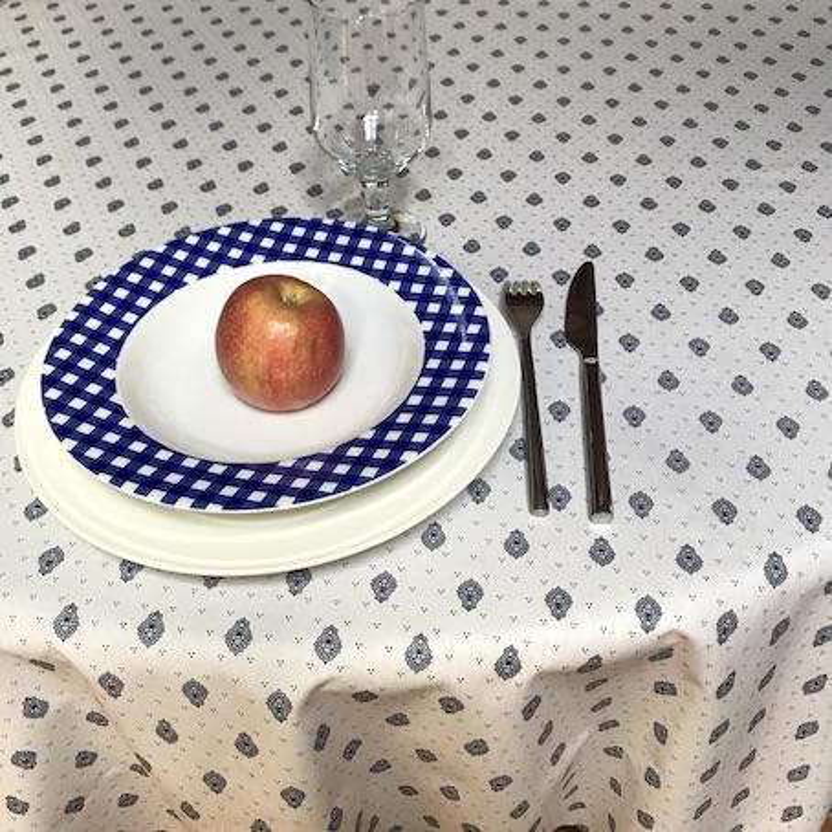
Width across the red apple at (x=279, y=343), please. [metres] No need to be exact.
Looks like 0.08 metres.

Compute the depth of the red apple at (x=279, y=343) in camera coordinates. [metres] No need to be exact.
0.87 metres or so.

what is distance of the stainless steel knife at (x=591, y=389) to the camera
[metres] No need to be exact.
0.92 metres.

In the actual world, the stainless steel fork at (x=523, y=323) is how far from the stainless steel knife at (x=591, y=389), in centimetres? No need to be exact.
It's about 7 centimetres.

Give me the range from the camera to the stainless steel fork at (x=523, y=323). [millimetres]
Approximately 962 millimetres.

